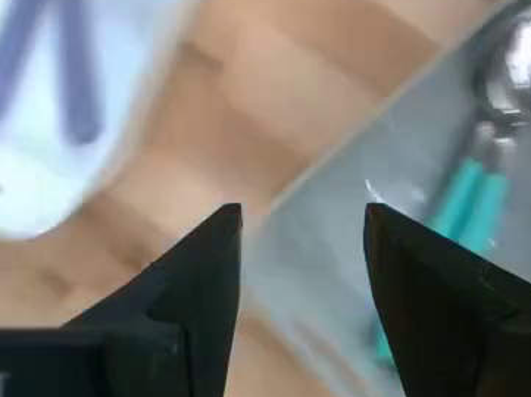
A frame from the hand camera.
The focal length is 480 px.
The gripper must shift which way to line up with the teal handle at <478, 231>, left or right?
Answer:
Right.
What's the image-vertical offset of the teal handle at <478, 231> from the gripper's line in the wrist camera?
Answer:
Down 6.4cm.
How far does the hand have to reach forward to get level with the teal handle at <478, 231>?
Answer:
10.5cm.
